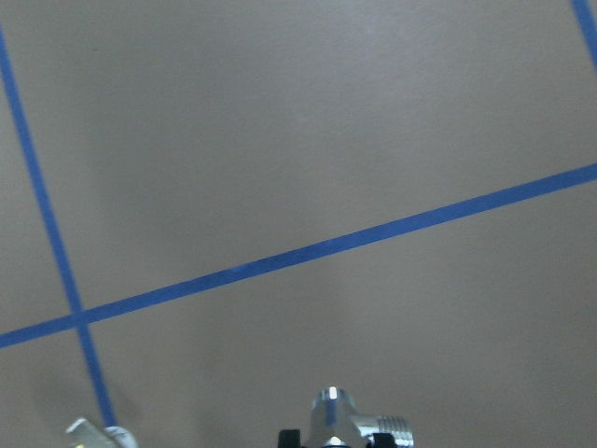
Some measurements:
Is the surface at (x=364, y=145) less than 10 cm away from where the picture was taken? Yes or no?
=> no
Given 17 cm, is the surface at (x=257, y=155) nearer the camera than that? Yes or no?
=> no
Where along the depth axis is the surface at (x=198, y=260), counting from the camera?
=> About 30.4 cm.
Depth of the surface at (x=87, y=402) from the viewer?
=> 31.4 cm, roughly.
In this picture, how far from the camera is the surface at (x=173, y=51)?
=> Around 30.8 cm.
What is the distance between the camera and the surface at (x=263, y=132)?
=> 29.8 cm.
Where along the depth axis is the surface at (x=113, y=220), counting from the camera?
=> It's roughly 31.3 cm from the lens.
